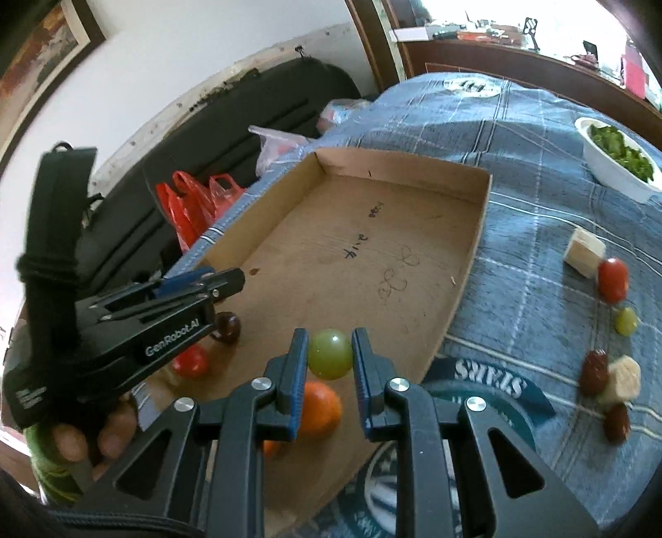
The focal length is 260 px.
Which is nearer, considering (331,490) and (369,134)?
(331,490)

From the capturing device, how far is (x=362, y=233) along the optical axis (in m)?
0.217

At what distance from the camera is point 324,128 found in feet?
2.841

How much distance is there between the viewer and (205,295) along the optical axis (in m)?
0.125

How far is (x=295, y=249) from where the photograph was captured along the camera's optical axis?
0.234 metres

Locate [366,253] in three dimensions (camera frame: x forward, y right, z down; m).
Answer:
(0.203, 0.031, -0.016)

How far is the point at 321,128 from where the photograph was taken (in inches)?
34.64

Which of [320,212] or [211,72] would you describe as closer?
[320,212]

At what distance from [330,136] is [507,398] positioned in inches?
15.16

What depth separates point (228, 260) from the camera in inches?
9.38

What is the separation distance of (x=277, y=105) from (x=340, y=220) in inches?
37.58

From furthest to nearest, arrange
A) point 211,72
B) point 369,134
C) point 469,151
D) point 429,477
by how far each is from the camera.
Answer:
point 211,72
point 369,134
point 469,151
point 429,477

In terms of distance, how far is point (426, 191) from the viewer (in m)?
0.223

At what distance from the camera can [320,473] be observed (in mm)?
118

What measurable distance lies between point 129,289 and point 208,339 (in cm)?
8.6

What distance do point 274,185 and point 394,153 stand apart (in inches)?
4.99

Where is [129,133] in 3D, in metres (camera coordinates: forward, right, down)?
(0.792, -0.938, -0.657)

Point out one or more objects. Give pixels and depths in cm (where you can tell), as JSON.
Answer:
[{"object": "blue checked cloth", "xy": [517, 137], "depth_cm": 21.5}, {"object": "pale cube", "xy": [584, 253]}, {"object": "small green grape", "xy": [626, 321]}, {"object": "orange", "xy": [321, 408], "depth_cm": 11.8}]
